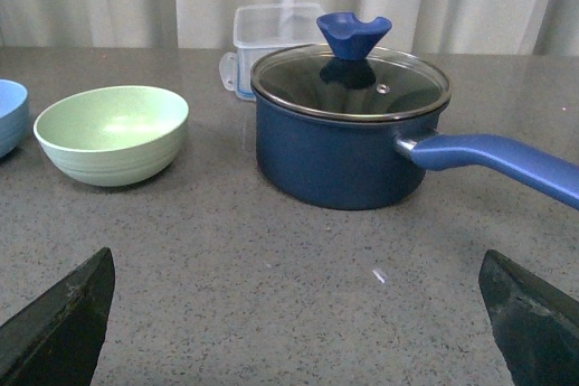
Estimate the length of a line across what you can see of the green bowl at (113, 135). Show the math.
Actual size ≈ 12.6 cm
Edge pixels: (36, 136), (186, 136)
Apparent size = 186 - 36 = 150 px
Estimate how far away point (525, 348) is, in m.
0.085
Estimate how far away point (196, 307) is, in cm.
28.5
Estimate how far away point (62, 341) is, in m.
0.077
